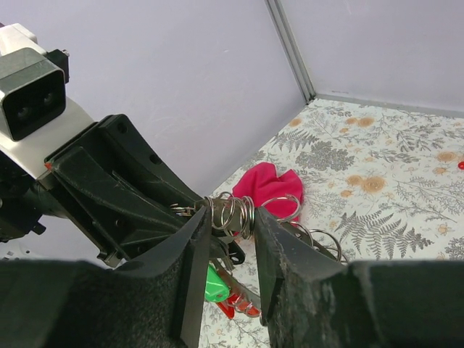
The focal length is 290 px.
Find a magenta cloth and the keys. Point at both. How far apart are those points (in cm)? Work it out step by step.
Magenta cloth: at (264, 189), depth: about 64.9 cm
Keys: at (218, 286), depth: about 23.4 cm
Offset across the image: about 10.3 cm
Depth offset = 64.9 - 23.4 = 41.5 cm
Distance = sqrt(offset across the image^2 + depth offset^2) = sqrt(10.3^2 + 41.5^2) = 42.8 cm
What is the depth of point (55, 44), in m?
0.60
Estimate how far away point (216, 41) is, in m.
0.77
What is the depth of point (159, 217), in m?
0.19
